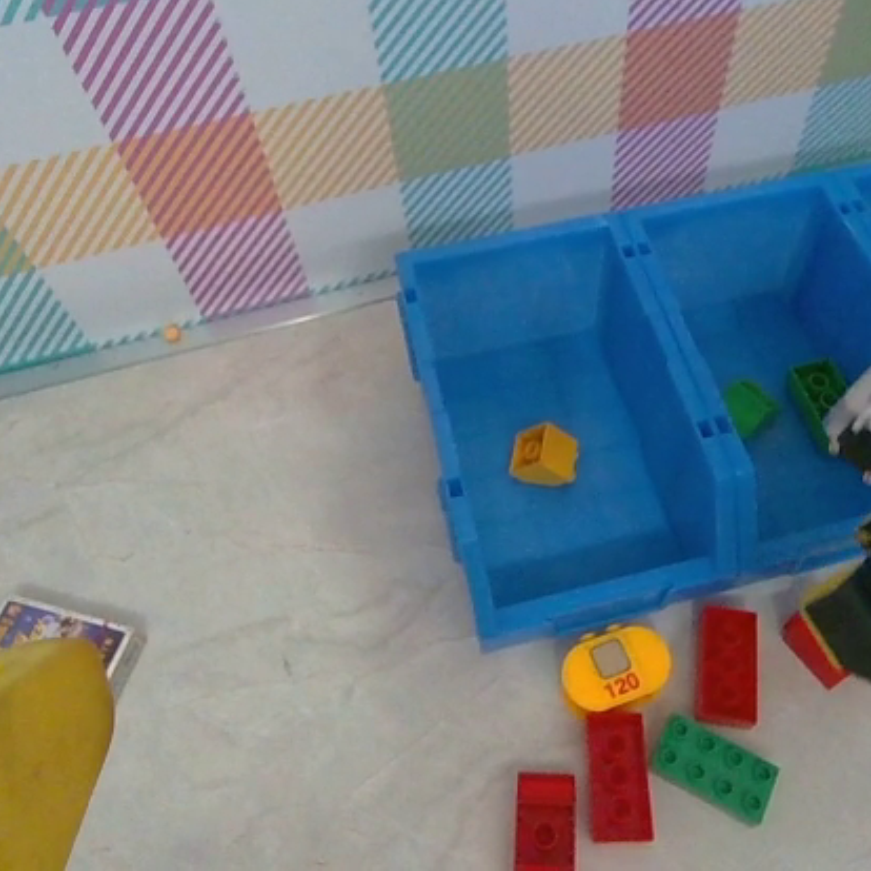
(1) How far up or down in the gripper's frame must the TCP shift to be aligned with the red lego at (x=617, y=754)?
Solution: The gripper should go 318 mm down.
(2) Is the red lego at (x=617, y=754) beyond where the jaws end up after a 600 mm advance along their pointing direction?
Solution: No.
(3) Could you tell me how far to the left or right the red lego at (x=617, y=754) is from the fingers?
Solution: 57 mm right, approximately.
